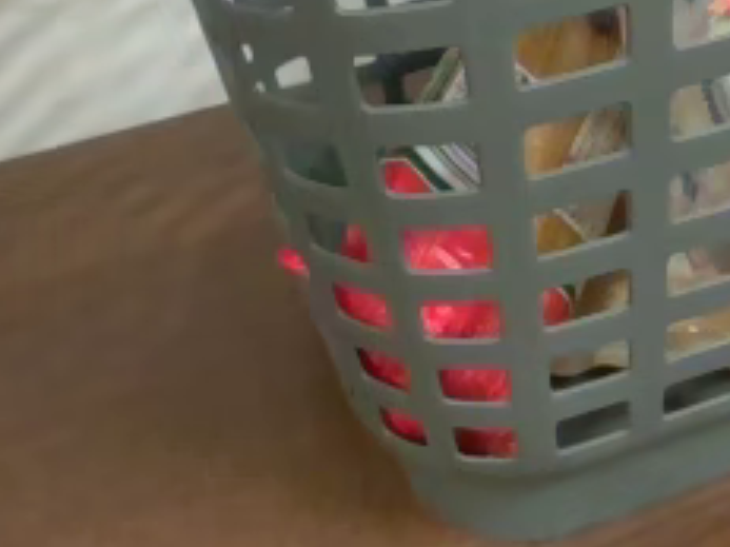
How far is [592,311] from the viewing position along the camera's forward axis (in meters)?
0.26

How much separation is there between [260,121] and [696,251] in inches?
4.43

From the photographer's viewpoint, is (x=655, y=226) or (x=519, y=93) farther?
(x=655, y=226)

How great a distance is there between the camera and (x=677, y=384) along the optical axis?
0.29 metres

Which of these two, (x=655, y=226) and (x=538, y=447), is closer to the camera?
(x=655, y=226)

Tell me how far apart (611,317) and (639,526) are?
9.0cm

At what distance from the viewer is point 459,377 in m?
0.27

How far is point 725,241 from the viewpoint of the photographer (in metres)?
0.25

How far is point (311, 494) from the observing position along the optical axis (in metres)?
0.35

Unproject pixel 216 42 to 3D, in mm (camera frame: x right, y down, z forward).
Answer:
(-33, -52, 227)

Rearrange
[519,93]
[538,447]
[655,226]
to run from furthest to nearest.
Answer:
[538,447], [655,226], [519,93]

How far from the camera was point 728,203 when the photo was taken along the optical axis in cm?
24.2

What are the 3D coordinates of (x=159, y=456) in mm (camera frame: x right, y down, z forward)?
(-74, 65, 375)

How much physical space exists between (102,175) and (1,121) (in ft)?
0.27

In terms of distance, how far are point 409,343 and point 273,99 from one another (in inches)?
2.84

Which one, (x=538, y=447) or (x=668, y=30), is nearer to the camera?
(x=668, y=30)

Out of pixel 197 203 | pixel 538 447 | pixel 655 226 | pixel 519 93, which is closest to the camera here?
pixel 519 93

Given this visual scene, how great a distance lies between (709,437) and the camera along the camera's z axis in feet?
1.00

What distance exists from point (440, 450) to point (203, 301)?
0.626ft

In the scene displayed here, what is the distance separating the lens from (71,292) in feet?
1.56

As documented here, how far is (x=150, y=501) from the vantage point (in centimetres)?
35.8

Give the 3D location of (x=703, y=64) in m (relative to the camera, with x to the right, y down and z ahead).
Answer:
(0.071, -0.044, 0.213)
